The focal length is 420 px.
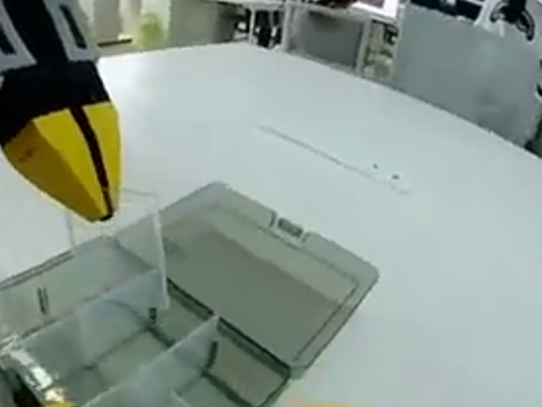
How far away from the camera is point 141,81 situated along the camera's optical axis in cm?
77.3

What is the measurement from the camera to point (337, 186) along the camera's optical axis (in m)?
0.516

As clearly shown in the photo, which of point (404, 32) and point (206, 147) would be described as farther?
point (404, 32)

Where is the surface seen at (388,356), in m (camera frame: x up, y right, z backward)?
(-0.113, 0.094, -0.294)

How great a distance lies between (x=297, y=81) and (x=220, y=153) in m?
0.490

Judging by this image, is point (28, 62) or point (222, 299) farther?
point (222, 299)

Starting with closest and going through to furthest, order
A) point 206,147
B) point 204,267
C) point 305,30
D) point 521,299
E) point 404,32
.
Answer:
point 204,267
point 521,299
point 206,147
point 404,32
point 305,30

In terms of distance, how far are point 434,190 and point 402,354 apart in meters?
0.335

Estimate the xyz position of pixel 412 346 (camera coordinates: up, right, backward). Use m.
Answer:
(-0.110, 0.117, -0.306)

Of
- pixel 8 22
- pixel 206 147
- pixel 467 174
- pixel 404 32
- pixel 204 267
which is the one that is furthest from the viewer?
pixel 404 32

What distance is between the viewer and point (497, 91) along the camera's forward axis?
1.078 meters

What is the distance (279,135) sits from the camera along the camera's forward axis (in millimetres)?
633

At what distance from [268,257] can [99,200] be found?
0.179 meters

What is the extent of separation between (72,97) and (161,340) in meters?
0.176

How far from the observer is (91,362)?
0.232 m

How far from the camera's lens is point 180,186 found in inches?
17.52

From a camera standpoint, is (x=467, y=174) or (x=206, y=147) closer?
(x=206, y=147)

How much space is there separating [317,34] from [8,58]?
82.12 inches

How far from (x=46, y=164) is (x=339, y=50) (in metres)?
2.089

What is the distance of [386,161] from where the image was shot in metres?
0.633

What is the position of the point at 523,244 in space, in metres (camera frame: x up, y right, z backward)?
(-0.049, 0.355, -0.499)

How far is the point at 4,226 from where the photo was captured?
326 millimetres

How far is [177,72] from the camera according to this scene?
2.860 feet
